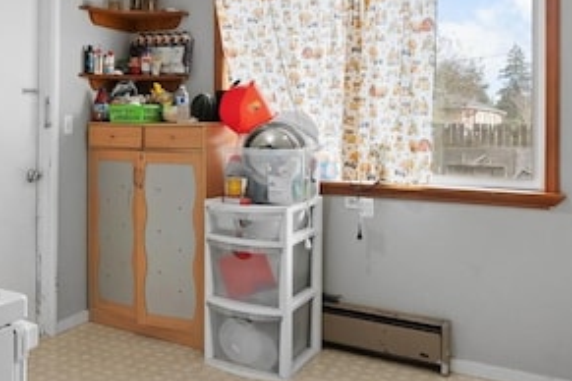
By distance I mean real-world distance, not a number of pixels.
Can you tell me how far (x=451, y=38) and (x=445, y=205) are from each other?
856 mm

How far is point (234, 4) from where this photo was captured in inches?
132

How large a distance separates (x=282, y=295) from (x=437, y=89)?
53.0 inches

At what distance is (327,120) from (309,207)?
492mm

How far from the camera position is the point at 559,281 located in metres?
2.94

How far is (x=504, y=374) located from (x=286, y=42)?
2.00 meters

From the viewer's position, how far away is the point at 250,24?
3.33 m

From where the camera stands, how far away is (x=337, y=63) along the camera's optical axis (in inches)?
126

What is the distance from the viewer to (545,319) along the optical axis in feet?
9.75

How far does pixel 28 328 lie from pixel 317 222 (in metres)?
2.18

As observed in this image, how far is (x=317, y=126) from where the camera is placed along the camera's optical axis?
325cm

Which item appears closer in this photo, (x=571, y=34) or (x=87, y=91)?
(x=571, y=34)

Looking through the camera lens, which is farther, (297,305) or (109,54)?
(109,54)

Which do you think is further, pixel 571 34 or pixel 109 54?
pixel 109 54

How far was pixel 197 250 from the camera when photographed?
10.5ft

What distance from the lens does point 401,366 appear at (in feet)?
10.3

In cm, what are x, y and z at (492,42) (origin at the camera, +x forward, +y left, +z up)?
(303, -101, 75)

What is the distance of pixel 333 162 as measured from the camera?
329 cm

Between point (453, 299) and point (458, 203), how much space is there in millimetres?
485

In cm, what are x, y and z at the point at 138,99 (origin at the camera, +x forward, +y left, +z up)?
(338, 88, 55)

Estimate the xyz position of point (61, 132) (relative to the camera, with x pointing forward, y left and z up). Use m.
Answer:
(3.30, 1.32, 0.34)
